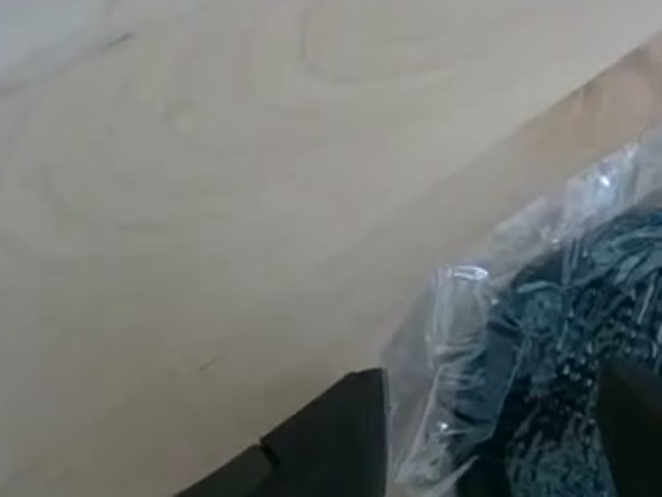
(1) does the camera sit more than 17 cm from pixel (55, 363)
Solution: No.
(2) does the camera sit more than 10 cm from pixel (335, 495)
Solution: No.
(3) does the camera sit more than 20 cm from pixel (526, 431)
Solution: No.
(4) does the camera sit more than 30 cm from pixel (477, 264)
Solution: No.
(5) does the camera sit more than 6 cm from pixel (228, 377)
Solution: Yes.
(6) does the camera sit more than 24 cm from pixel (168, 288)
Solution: No.
